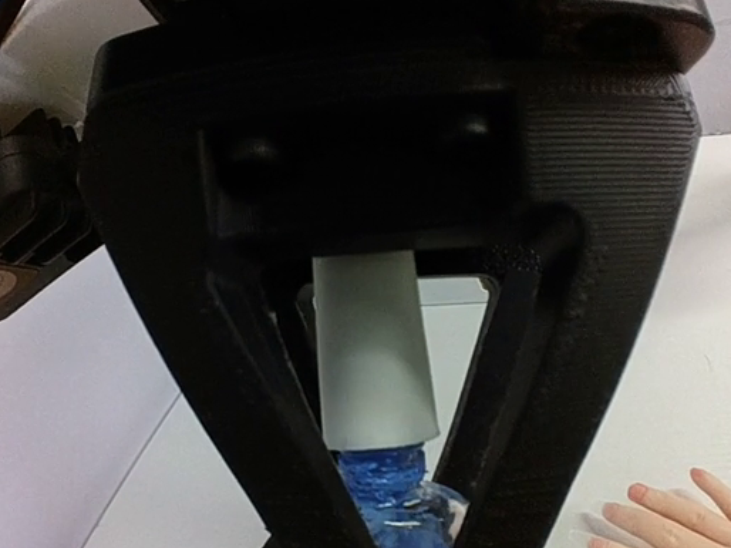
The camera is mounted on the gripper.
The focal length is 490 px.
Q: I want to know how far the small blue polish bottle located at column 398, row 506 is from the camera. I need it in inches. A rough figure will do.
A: Around 2 in
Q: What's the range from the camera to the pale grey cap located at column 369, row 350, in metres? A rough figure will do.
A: Around 0.06 m
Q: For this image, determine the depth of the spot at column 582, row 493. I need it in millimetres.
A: Around 273 mm
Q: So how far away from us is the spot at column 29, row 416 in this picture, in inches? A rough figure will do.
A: Around 16 in
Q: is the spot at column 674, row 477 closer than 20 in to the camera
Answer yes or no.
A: Yes
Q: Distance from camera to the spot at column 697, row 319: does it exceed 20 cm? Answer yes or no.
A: Yes
